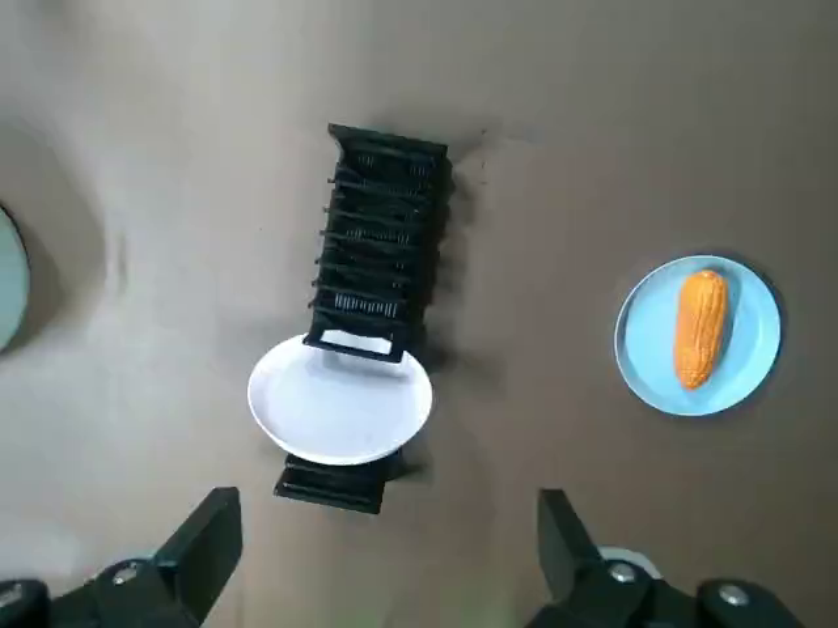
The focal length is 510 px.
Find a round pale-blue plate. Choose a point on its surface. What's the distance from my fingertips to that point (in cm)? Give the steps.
Where the fingertips would meet: pixel (392, 493), depth ≈ 15.6 cm
Round pale-blue plate: pixel (644, 334), depth ≈ 58.7 cm
Ahead = object depth − fingertip depth = 58.7 − 15.6 = 43.1 cm
Right of the fingertips ≈ 26.9 cm
Down from the fingertips ≈ -3.4 cm
Straight-line distance = √(ahead² + right² + down²) = √(43.1² + 26.9² + (-3.4)²) = 50.9 cm
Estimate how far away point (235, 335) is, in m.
0.61
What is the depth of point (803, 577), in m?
0.63
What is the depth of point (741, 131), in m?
0.55
